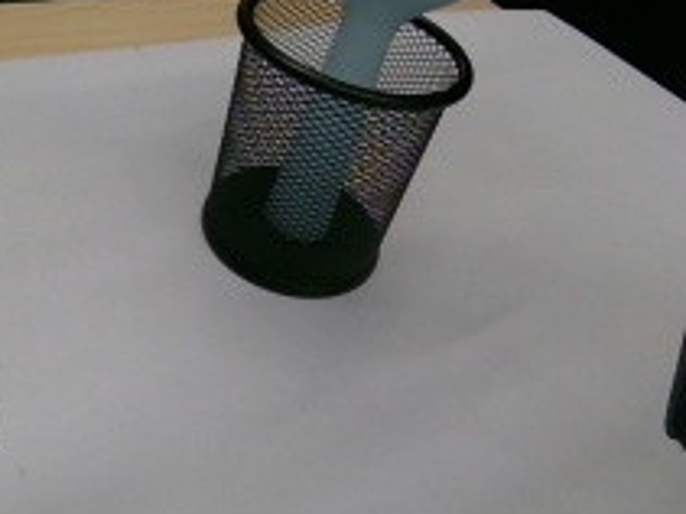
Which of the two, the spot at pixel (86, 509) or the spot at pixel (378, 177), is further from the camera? the spot at pixel (378, 177)
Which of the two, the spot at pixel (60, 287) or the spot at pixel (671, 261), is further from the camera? the spot at pixel (671, 261)
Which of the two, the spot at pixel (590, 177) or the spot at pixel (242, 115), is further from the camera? the spot at pixel (590, 177)
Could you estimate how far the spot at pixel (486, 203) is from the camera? 397 millimeters
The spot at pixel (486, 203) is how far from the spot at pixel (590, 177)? 93 millimeters
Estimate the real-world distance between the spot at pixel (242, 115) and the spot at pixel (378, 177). 56 millimeters
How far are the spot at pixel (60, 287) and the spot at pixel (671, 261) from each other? 324 millimeters
